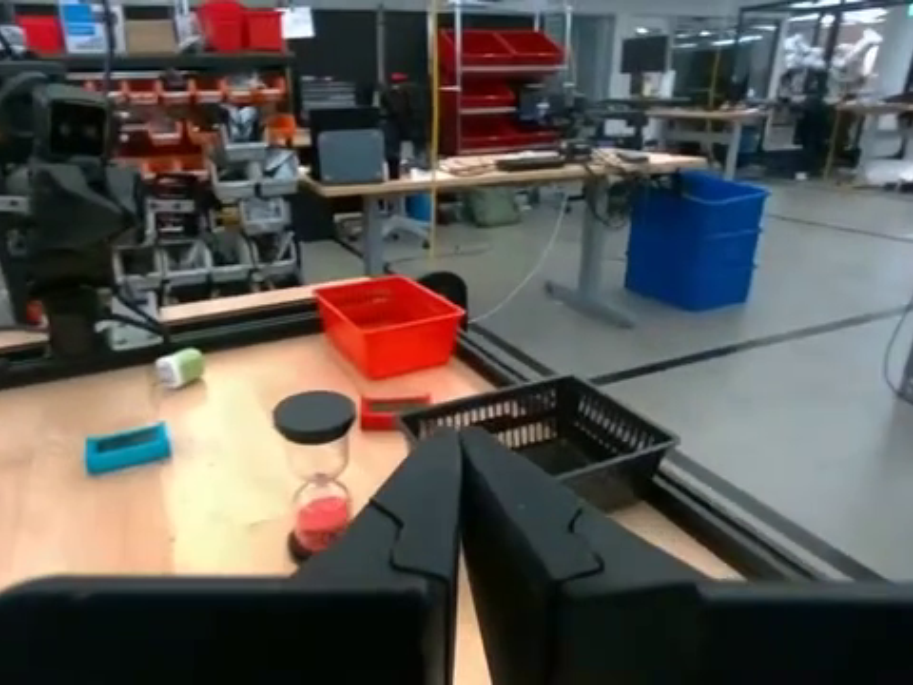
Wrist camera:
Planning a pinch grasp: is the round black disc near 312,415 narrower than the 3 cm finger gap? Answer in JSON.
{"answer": false}
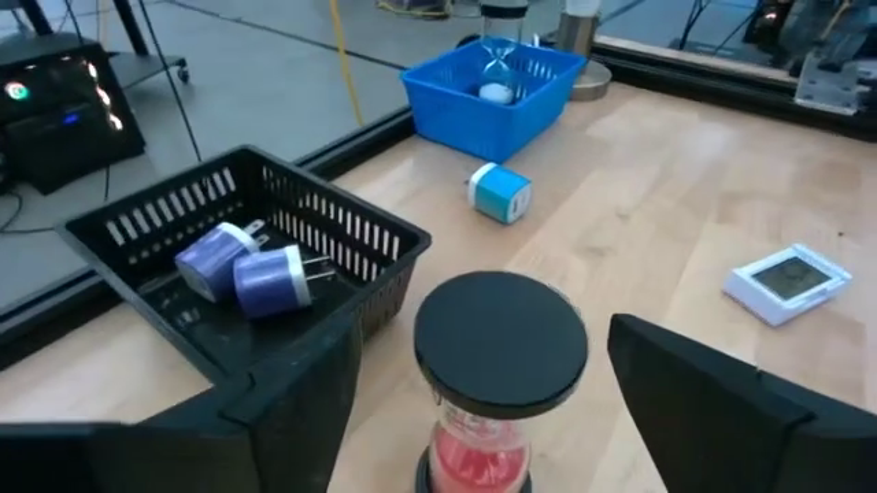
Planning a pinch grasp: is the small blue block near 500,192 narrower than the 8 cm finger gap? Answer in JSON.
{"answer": true}
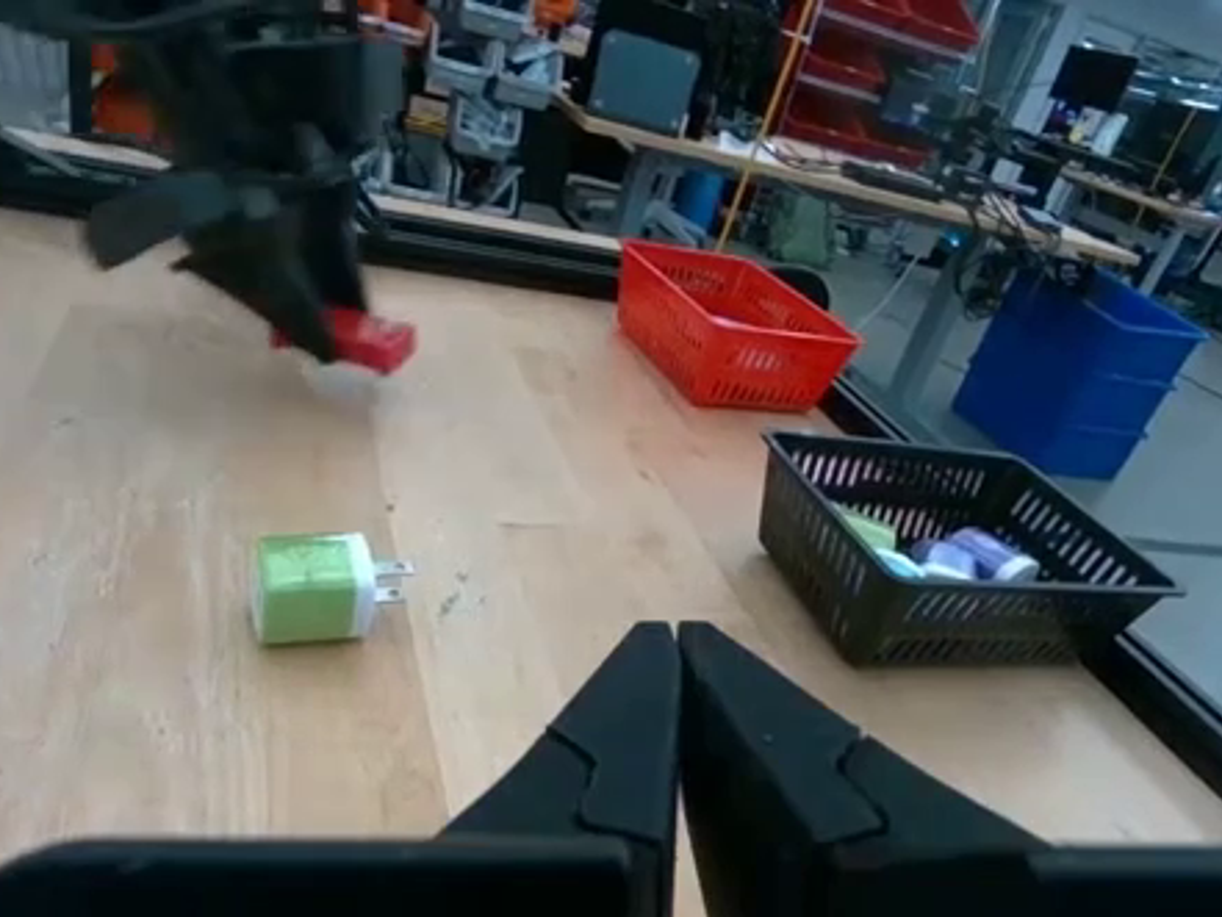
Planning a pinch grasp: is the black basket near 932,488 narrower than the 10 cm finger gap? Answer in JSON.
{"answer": false}
